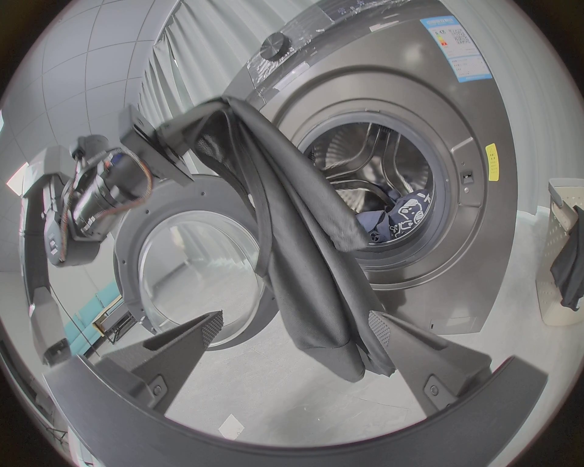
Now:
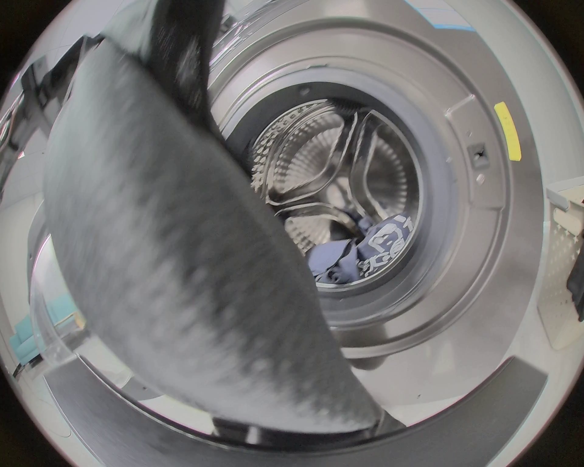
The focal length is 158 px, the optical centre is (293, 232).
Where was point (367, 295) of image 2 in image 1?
[395, 250]
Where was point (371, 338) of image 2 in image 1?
[396, 277]
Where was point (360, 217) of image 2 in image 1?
[390, 189]
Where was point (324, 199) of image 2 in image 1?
[361, 175]
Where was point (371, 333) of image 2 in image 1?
[396, 274]
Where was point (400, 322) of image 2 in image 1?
[414, 267]
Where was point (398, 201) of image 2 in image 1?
[421, 178]
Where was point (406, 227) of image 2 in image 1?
[426, 201]
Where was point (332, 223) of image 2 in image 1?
[366, 193]
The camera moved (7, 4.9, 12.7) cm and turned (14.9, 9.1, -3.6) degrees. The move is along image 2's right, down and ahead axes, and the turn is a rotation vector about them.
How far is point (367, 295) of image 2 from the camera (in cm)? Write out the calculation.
Same point in image 1: (395, 250)
Lens distortion: too large to triangulate
Depth by eye ≈ 20.4 cm
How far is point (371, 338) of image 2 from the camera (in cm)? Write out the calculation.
Same point in image 1: (396, 277)
Lens distortion: too large to triangulate
Depth by eye ≈ 17.9 cm
